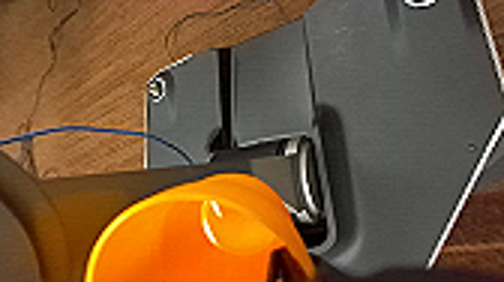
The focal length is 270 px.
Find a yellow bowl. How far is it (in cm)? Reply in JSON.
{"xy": [199, 232], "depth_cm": 15.9}
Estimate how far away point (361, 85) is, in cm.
40.8
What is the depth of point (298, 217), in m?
0.345
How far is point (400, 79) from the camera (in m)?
0.386
